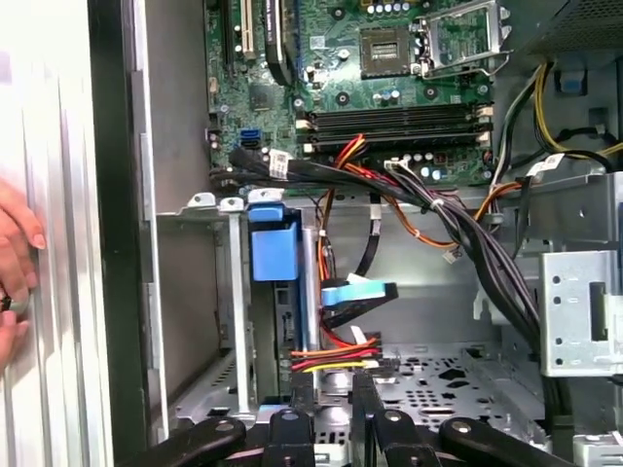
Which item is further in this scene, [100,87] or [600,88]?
[600,88]

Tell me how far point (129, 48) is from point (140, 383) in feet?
0.554

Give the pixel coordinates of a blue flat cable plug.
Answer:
(357, 295)

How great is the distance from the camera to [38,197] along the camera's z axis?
0.380m

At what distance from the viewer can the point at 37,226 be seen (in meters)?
0.373

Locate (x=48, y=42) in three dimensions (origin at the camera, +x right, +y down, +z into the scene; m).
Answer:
(-0.256, -0.191, 0.374)

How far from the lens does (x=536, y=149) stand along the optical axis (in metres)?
0.326

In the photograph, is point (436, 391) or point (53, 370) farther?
point (53, 370)

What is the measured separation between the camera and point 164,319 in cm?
24.4

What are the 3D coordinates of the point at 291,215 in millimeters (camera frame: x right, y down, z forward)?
(-10, -12, 212)

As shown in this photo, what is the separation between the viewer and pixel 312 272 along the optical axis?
212 mm

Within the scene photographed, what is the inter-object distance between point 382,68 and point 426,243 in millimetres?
157

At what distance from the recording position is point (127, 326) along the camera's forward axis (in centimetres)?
19.2

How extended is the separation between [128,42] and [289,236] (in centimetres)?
12.7

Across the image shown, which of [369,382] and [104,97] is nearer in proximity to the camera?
[369,382]

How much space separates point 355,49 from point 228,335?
280 mm

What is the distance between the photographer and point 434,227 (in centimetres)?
34.3

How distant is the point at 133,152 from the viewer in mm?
193
